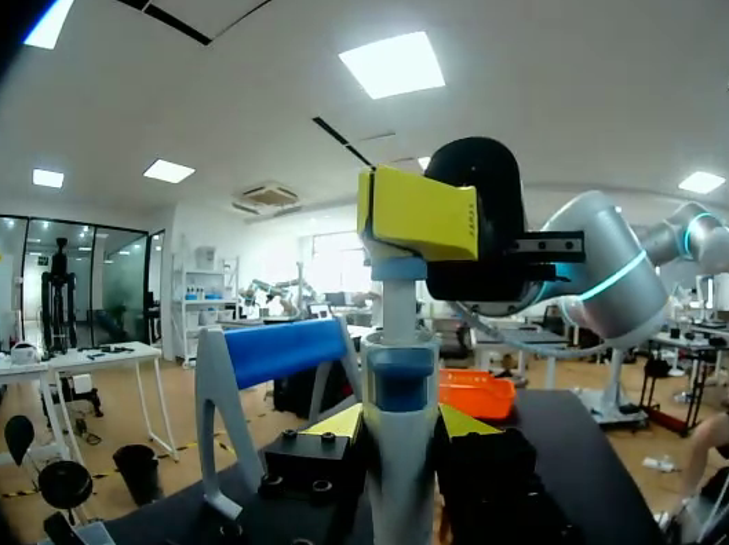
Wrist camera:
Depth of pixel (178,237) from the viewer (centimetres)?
416.0 centimetres

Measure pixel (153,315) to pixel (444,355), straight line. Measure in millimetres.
5367 millimetres

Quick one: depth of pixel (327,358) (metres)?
0.455 metres

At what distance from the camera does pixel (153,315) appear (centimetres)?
466.3 centimetres

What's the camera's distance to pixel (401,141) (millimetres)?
2797 millimetres

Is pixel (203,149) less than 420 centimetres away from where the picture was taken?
yes

